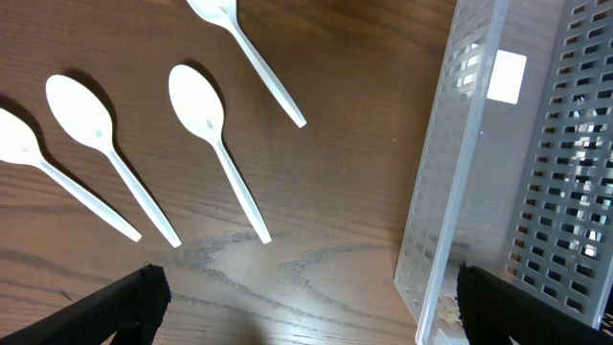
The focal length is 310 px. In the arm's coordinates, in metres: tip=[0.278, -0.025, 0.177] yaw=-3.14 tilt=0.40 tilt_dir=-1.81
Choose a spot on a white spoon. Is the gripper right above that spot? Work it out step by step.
White spoon: at (20, 151)
Going straight down, the gripper lands at: (286, 195)
Error right in the picture ≈ -0.218 m
Error up in the picture ≈ 0.037 m
Picture right, in the arm's axes = (cos(yaw), sin(yaw)) = (cos(-3.14), sin(-3.14)) = (-1.000, -0.002)
Picture up, in the arm's axes = (-sin(yaw), cos(yaw)) = (0.002, -1.000)
Move = error right × picture right + error up × picture up = -0.218 × (-1.000, -0.002) + 0.037 × (0.002, -1.000) = (0.218, -0.037) m
New position = tip + move = (0.278, -0.025) + (0.218, -0.037) = (0.496, -0.062) m
Length of the move = √(0.218² + (-0.037)²) = 0.221 m
Lined up (within 0.02 m)? 0.221 ≥ 0.02, so no
